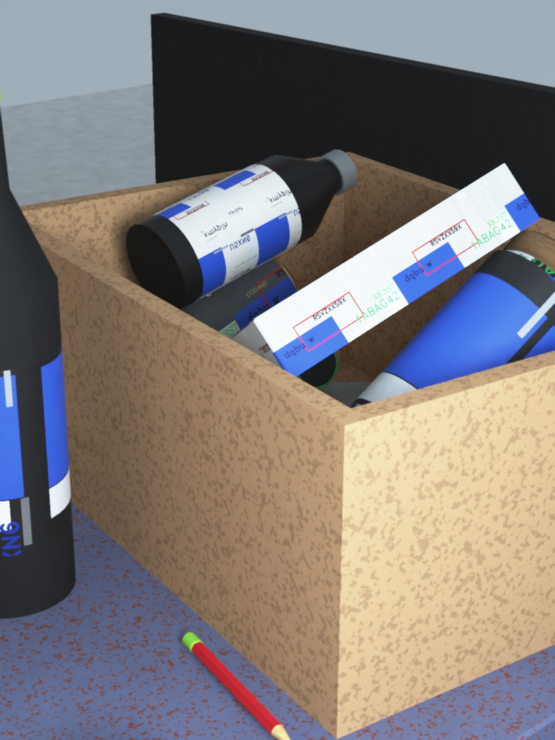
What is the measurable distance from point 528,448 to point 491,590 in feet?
0.257

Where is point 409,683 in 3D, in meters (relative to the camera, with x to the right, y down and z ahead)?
(0.066, 0.158, 0.698)

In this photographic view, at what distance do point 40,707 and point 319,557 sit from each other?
0.555 ft

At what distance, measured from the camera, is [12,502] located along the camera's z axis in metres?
0.751

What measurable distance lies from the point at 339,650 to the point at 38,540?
19.8 cm

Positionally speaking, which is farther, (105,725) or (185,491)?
(185,491)

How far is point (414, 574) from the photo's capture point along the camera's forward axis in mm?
674

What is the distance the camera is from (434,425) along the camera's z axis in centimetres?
64.7

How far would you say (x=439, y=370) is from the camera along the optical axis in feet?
2.382

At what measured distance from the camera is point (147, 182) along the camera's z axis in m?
4.670

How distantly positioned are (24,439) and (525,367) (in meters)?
0.267

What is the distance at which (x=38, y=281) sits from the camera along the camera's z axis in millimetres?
723

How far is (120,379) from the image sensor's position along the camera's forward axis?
801 millimetres

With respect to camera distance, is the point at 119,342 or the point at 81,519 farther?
the point at 81,519

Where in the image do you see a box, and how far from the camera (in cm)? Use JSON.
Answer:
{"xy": [389, 274], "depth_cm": 73.6}

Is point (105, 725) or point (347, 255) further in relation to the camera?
point (347, 255)

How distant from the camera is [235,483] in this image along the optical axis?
712mm

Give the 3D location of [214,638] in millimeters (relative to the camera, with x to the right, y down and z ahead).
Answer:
(-34, 147, 761)
